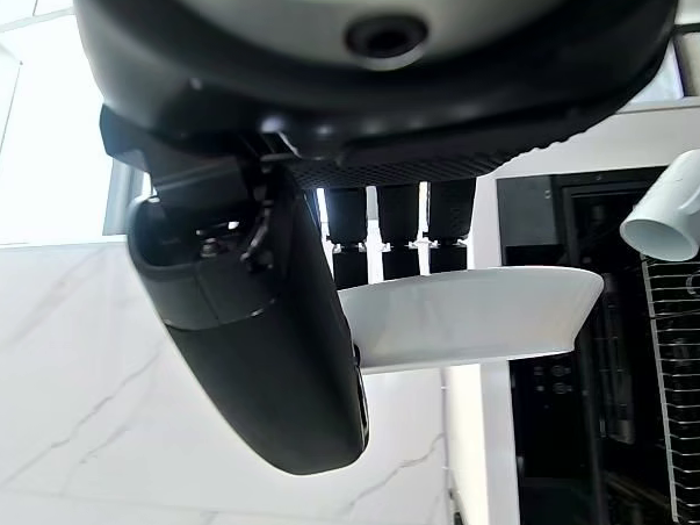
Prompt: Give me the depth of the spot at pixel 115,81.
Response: 4.6 centimeters

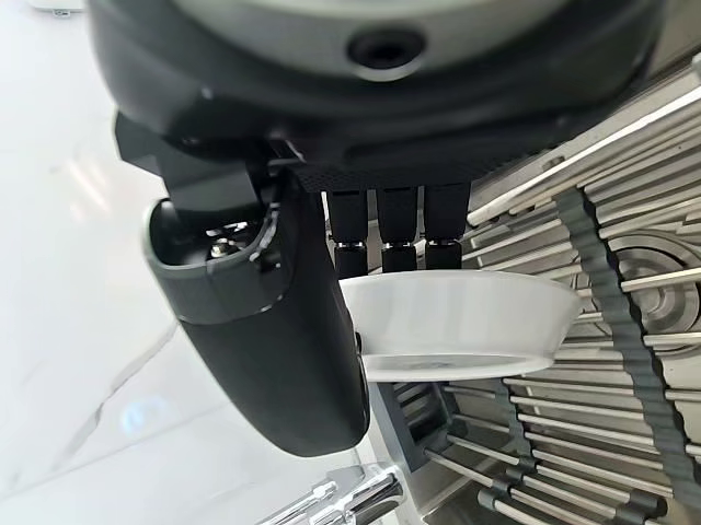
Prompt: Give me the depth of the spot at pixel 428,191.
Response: 12.3 centimeters

